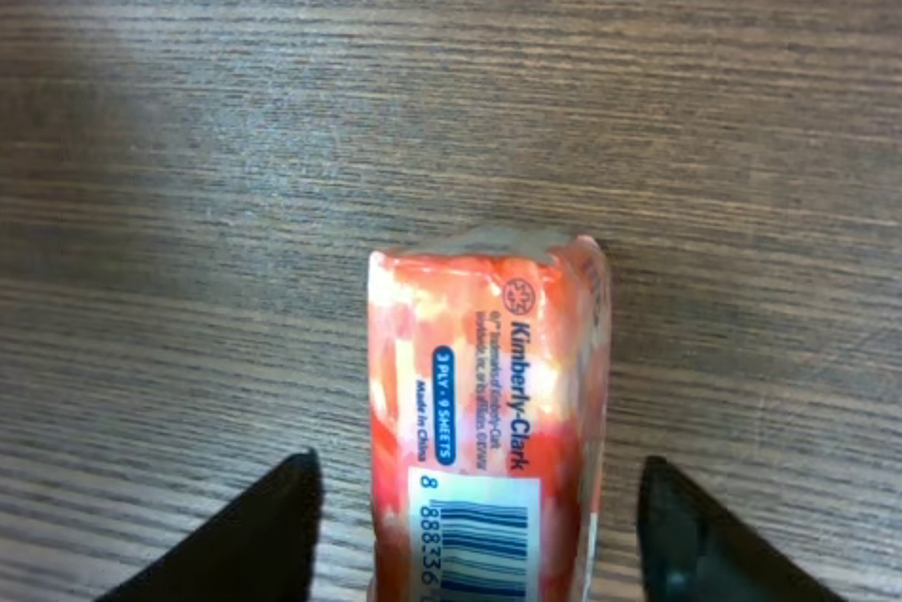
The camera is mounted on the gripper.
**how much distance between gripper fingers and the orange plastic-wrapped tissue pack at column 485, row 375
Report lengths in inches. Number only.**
1.3

